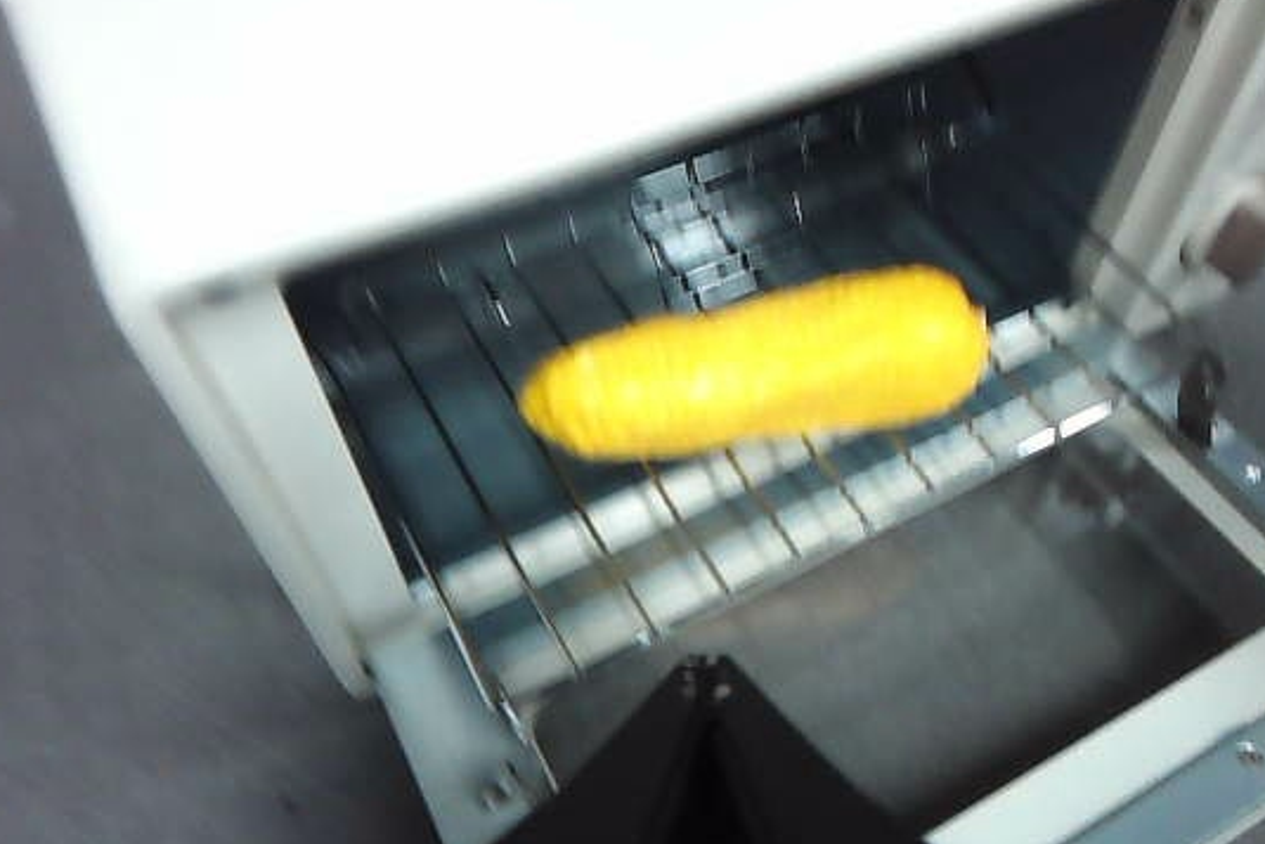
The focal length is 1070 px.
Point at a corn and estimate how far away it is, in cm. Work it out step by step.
Position in the image: (873, 346)
Edge pixels: (522, 397), (986, 334)
Size in the image = √((986 - 522)² + (397 - 334)²) = 468 px
Actual size ≈ 13.5 cm
Distance from the camera = focal length × actual size / size in the image = 1070 × 13.5 / 468 = 30.9 cm
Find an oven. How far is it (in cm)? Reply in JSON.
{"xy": [386, 154], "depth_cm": 20.5}
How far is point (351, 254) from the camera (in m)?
0.207
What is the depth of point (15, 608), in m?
0.379
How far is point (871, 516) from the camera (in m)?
0.361
